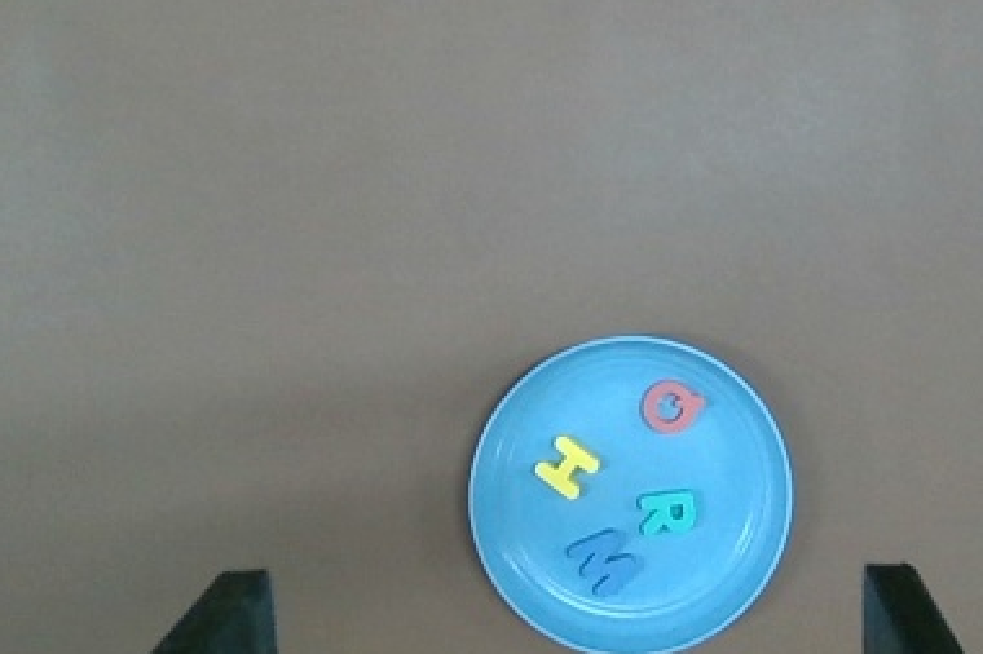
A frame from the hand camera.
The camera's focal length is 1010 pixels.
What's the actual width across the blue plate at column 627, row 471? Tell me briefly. The blue plate at column 627, row 471 is roughly 19.8 cm across.
